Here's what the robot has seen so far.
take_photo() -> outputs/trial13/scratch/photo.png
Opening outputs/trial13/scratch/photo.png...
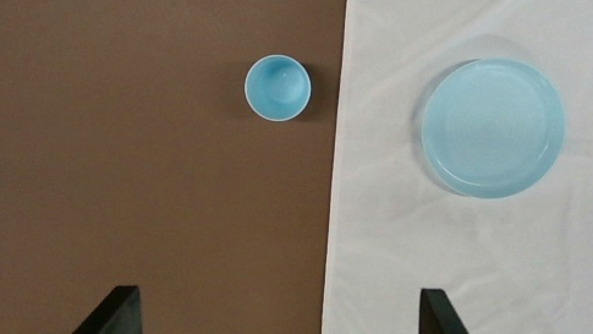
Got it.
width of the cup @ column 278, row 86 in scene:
8.5 centimeters
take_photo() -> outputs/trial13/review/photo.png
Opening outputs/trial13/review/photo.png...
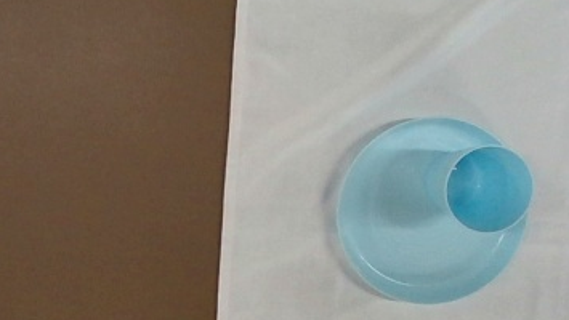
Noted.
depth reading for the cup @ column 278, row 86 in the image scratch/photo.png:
63.1 centimeters
